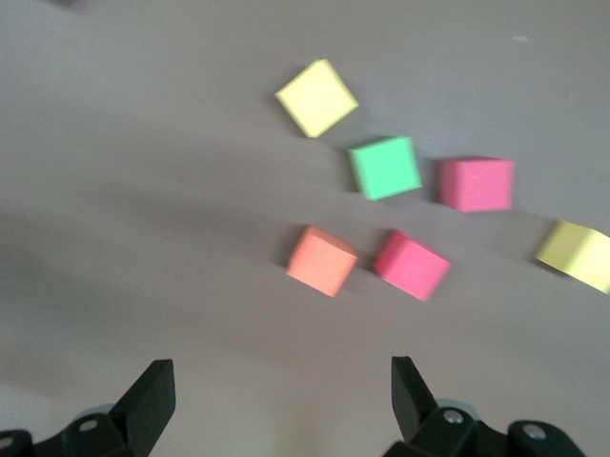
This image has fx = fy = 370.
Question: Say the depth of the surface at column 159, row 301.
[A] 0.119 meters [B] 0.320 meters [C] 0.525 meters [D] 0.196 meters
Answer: C

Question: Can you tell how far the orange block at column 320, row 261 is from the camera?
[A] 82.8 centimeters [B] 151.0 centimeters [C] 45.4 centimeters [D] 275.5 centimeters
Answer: C

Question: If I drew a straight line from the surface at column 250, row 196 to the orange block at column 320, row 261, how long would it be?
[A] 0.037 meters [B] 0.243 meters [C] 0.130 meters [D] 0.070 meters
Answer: C

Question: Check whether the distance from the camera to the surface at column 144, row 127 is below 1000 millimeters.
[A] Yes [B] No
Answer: A

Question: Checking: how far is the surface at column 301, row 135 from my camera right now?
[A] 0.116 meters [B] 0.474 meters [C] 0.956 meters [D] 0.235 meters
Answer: B

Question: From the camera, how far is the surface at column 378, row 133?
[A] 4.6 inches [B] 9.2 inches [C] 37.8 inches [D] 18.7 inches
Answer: D

